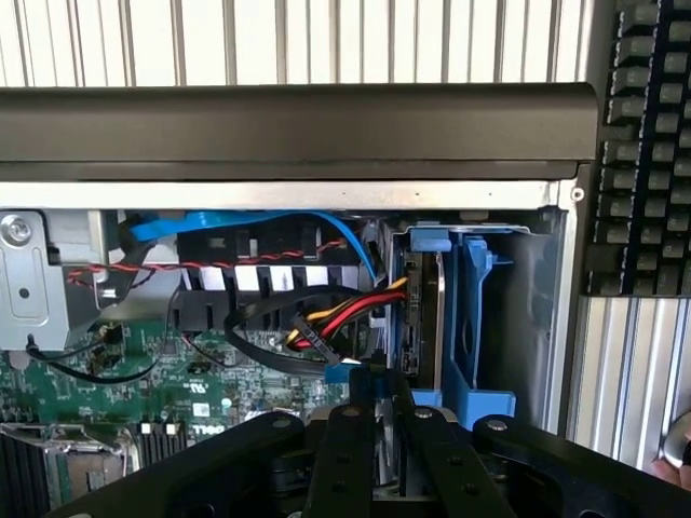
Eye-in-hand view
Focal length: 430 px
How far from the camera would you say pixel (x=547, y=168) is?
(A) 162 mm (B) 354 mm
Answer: A
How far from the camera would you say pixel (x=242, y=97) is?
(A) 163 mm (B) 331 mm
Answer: A
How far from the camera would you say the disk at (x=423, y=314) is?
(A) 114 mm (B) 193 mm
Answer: B
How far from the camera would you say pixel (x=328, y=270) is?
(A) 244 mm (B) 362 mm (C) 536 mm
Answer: A
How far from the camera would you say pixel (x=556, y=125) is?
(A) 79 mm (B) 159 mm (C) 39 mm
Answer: B
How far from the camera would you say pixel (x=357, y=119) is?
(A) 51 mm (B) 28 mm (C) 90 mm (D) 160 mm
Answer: D
